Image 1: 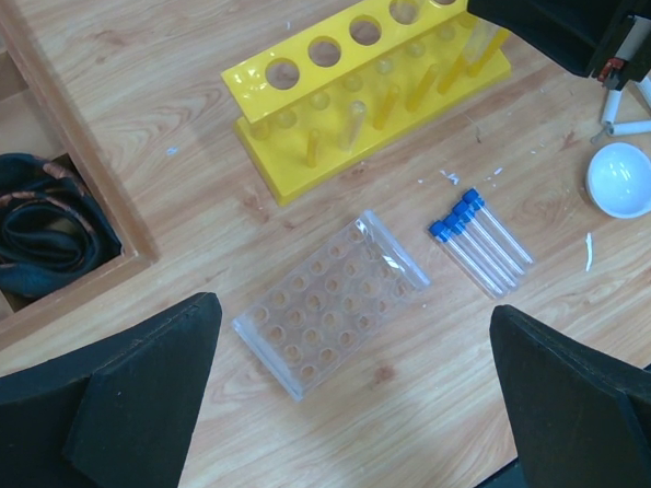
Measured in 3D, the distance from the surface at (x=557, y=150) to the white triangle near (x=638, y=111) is 3.6 in.
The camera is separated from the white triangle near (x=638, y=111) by 16.4 in.
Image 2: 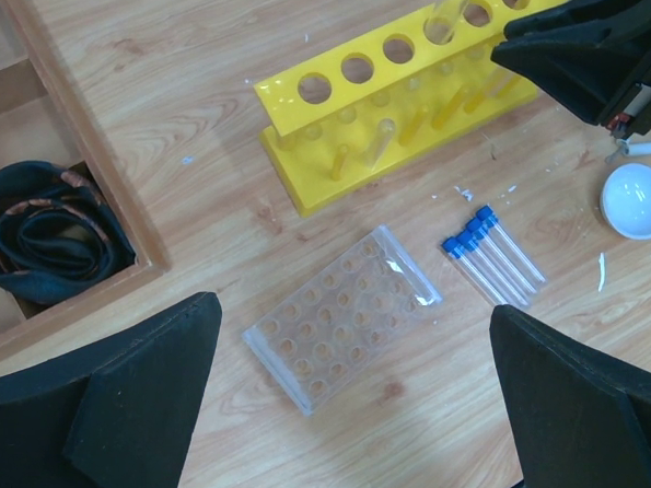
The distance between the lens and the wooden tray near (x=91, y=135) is 14.4 in.
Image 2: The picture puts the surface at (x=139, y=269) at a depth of 12.8 in.
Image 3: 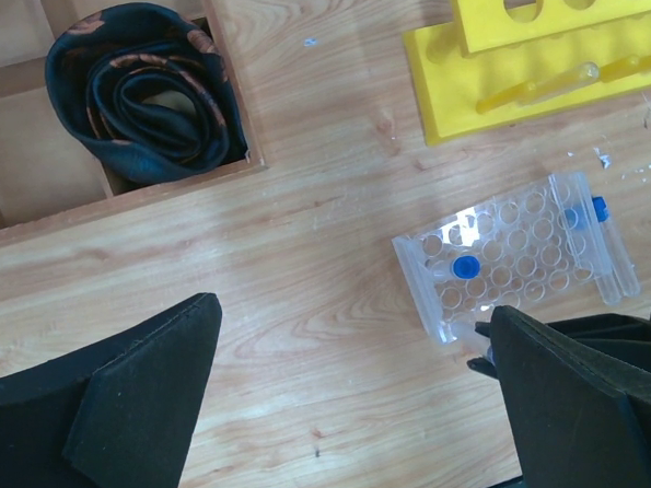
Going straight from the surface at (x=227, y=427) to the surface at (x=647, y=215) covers 13.9 in.
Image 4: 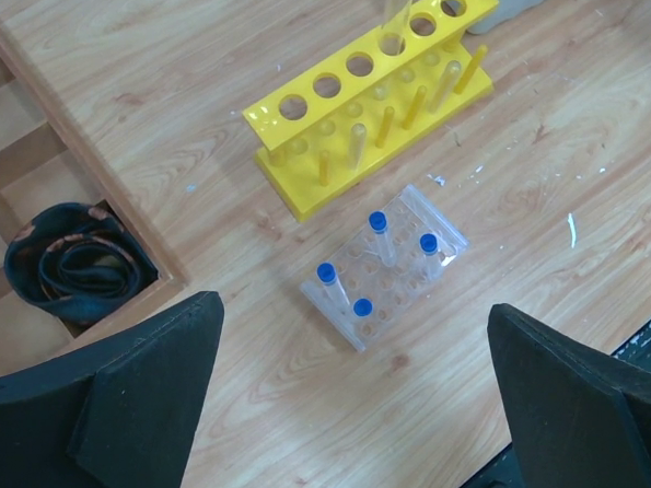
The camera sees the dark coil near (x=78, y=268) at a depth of 15.0 in.
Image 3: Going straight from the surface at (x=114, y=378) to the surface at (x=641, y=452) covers 3.5 in.
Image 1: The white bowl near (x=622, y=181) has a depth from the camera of 15.4 in.
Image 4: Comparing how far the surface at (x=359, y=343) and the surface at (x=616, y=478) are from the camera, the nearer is the surface at (x=616, y=478).
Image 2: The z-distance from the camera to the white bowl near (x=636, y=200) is 15.3 in.
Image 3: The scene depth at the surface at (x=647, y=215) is 13.7 in.
